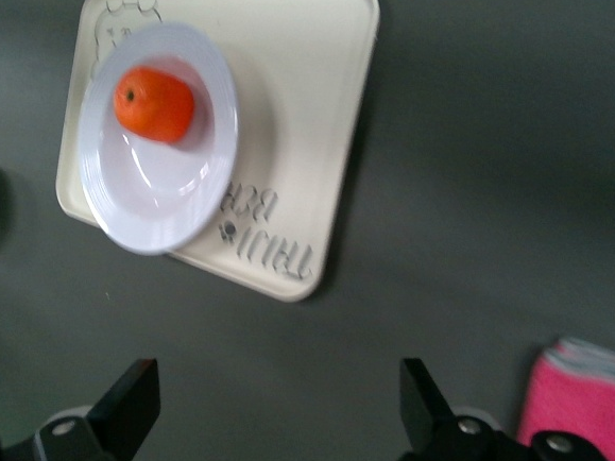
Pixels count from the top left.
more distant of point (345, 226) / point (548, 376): point (345, 226)
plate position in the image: (158, 210)
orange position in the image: (154, 105)
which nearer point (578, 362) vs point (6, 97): point (578, 362)
